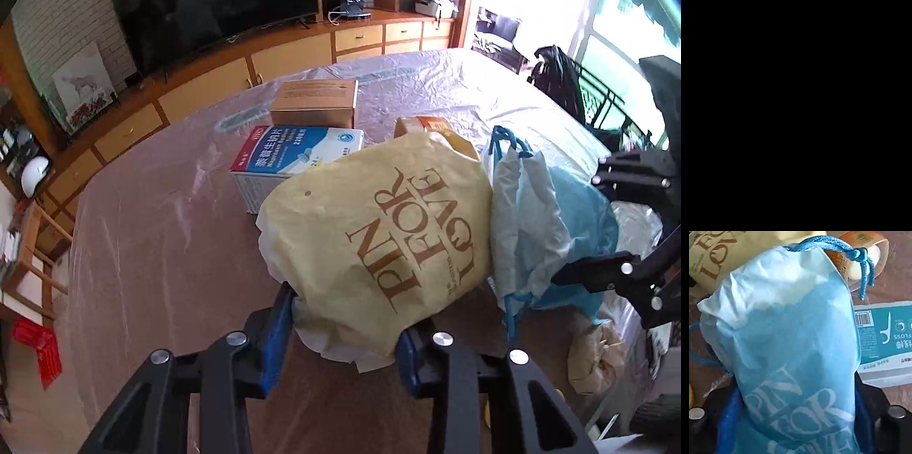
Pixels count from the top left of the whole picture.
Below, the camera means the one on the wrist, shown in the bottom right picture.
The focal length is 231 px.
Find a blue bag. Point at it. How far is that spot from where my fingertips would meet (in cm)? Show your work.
Where the fingertips would meet: at (799, 378), depth ≈ 12.9 cm
Blue bag: at (793, 362), depth ≈ 8.7 cm
Ahead = object depth - fingertip depth = 8.7 - 12.9 = -4.2 cm
Right of the fingertips ≈ -0.3 cm
Down from the fingertips ≈ -1.8 cm
Straight-line distance = sqrt(ahead^2 + right^2 + down^2) = sqrt((-4.2)^2 + (-0.3)^2 + (-1.8)^2) = 4.6 cm
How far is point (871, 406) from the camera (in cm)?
8.2
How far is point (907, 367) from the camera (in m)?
0.125
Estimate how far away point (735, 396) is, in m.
0.092
